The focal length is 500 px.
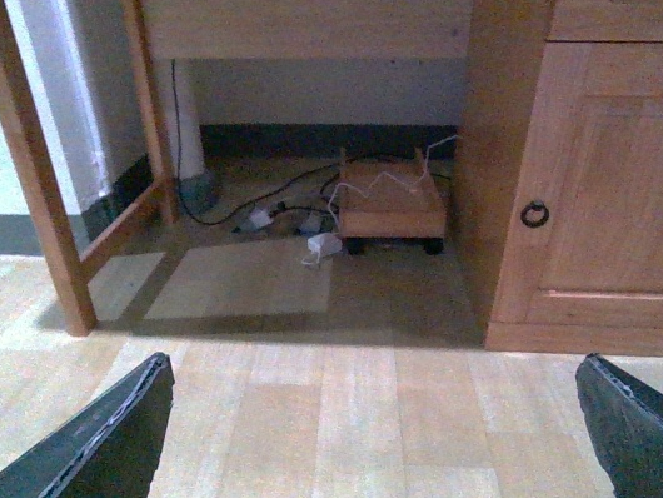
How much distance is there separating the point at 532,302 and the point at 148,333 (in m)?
0.709

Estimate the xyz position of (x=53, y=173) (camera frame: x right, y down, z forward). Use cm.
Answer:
(-46.3, -12.6, 82.5)

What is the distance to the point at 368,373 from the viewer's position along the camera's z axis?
33.68 inches

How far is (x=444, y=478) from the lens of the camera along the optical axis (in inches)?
26.63

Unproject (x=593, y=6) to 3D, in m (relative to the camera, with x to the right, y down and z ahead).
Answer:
(0.335, -0.310, 0.639)

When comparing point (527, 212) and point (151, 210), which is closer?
point (527, 212)

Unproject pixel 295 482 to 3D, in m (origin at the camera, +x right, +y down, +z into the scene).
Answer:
(-0.049, 0.321, 0.675)

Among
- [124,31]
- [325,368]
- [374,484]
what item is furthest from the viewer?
[124,31]

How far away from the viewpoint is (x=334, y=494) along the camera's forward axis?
658 mm

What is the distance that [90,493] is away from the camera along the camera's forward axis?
0.234 feet

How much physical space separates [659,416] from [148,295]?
107.9 cm

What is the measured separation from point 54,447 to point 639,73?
2.631 ft

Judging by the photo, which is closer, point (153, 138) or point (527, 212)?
point (527, 212)

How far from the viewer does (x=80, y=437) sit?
73mm

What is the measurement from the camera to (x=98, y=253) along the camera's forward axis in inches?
39.14

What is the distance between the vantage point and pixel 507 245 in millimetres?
814

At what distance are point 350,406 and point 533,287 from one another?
0.368 metres

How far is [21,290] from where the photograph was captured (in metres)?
1.085

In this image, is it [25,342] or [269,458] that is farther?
[25,342]

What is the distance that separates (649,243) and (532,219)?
19.4 cm

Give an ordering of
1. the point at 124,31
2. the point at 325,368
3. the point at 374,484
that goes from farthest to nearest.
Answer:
the point at 124,31
the point at 325,368
the point at 374,484

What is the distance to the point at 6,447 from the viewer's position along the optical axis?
721mm

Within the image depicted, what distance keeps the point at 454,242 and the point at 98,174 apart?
0.868 meters
